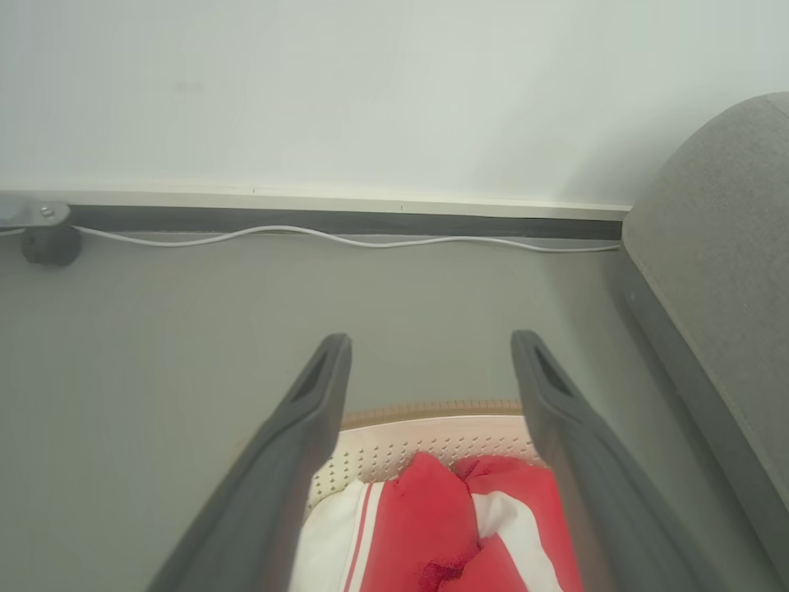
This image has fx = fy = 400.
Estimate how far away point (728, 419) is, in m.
0.430
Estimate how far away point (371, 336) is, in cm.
54.6
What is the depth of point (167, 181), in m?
0.547
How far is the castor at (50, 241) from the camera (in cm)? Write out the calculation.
True span ~ 5.2 cm
Opposite edges: (49, 227), (54, 266)
Apparent span = sqrt((54 - 49)**2 + (266 - 227)**2) = 39 px
Depth = focal length * true span / apparent span = 400 * 5.2 / 39 = 53.3 cm
